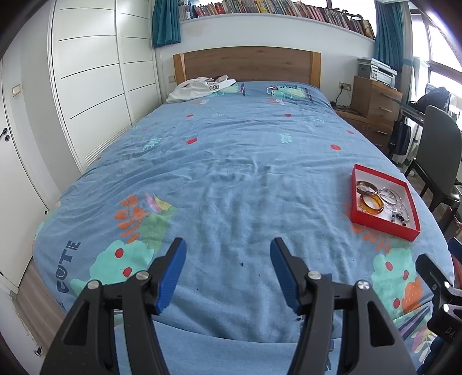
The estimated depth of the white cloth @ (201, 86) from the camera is 131.4 cm.
